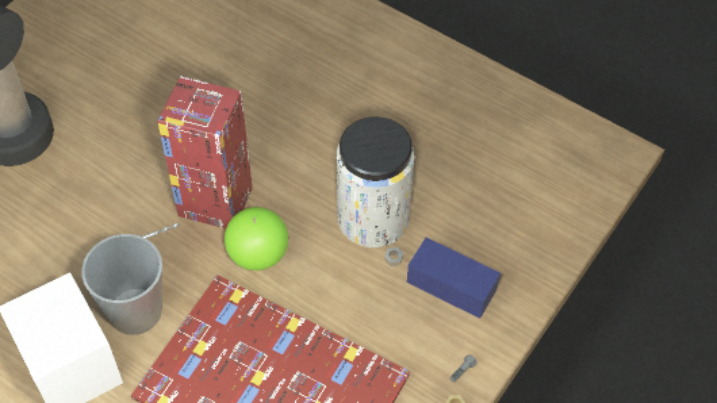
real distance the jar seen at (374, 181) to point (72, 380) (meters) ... 0.37
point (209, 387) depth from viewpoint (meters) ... 1.28
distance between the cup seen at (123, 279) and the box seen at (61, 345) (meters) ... 0.14
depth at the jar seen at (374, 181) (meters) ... 1.27
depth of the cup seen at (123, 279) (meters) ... 1.33
